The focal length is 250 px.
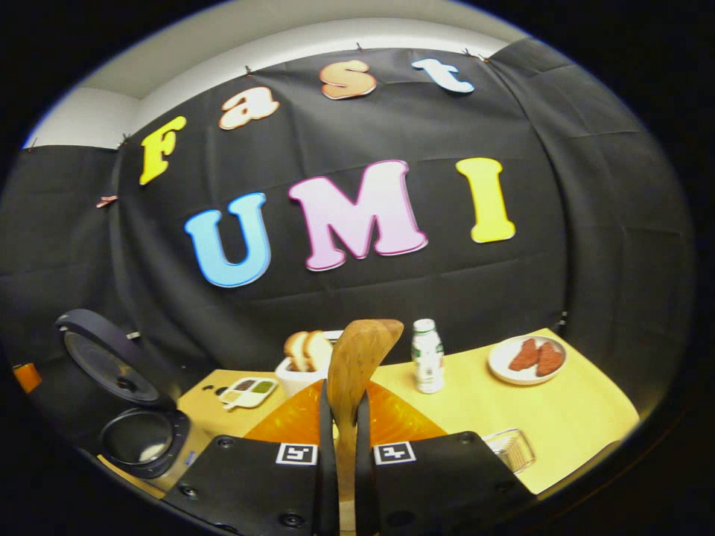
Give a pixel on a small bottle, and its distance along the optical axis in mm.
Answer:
(427, 358), 453 mm

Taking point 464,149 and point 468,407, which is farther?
point 464,149

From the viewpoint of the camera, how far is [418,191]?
675 millimetres

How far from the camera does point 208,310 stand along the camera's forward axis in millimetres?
752

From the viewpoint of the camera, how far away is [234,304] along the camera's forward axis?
2.451 ft

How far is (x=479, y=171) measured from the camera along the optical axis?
653mm

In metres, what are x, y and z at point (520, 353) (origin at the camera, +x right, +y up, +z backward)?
(0.414, -0.239, -0.465)

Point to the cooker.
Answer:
[144, 439]

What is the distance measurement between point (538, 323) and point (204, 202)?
1328 millimetres

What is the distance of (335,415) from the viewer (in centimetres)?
9.7

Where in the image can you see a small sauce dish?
(246, 391)

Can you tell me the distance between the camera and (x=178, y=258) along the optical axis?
0.736m

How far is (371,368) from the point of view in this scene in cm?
10.7

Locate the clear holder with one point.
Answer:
(511,449)

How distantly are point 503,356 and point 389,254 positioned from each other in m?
0.460

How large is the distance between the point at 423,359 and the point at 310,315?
40.3 cm

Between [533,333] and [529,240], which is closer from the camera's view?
[533,333]

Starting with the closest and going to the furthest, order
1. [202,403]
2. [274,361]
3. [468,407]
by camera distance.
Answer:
[468,407]
[202,403]
[274,361]

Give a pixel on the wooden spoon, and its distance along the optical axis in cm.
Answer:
[363, 358], 10.8 cm

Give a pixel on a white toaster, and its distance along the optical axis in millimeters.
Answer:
(293, 380), 411 millimeters

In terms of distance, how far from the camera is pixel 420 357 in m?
0.460

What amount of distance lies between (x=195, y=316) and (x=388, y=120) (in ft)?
3.484

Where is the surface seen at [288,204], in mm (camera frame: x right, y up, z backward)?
(-212, 226, -701)
